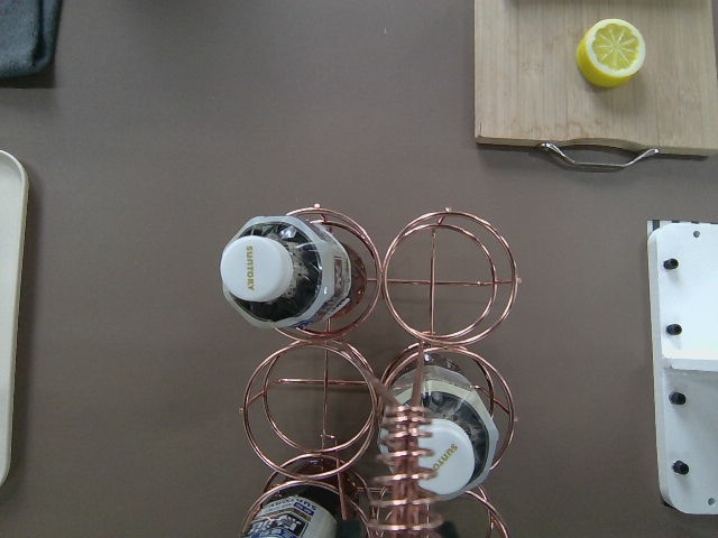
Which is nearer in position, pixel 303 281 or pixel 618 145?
pixel 303 281

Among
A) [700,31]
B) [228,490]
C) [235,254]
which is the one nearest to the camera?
[235,254]

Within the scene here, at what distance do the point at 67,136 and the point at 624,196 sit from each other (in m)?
0.530

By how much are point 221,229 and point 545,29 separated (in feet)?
1.214

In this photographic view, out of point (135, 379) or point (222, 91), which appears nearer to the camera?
point (135, 379)

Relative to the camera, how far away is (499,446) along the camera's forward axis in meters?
0.467

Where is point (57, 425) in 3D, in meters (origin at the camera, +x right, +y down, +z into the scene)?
(-0.260, 0.132, 0.449)

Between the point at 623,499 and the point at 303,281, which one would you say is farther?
the point at 623,499

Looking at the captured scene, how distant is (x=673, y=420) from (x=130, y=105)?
1.881 ft

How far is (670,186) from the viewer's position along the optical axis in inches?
20.02

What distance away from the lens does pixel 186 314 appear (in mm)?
468

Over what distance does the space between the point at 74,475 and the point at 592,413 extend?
459 mm

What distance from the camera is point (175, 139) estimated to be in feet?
1.604

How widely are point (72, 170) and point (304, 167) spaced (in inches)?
8.38

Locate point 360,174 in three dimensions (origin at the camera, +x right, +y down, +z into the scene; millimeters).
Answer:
(1, -93, 494)

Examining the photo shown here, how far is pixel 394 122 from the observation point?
1.651 feet

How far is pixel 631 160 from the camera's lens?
50.3cm

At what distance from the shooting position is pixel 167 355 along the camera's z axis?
1.516 feet

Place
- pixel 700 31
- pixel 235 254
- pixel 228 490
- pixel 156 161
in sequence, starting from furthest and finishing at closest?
pixel 700 31 → pixel 156 161 → pixel 228 490 → pixel 235 254

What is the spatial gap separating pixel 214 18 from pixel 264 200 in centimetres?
18.9

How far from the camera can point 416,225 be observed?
1.598ft

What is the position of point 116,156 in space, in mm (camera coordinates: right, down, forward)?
(-226, -107, 484)

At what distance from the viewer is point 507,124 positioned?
49.6 cm
